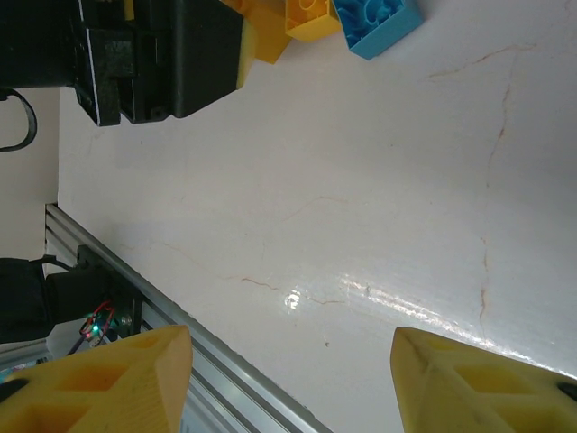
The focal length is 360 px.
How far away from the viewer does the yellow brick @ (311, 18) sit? around 7.8 in
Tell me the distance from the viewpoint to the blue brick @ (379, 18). around 6.9 in
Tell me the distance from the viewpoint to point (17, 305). around 14.7 in
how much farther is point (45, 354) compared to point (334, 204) around 19.5 in
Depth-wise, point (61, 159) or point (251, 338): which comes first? point (251, 338)
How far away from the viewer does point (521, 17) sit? around 5.7 in
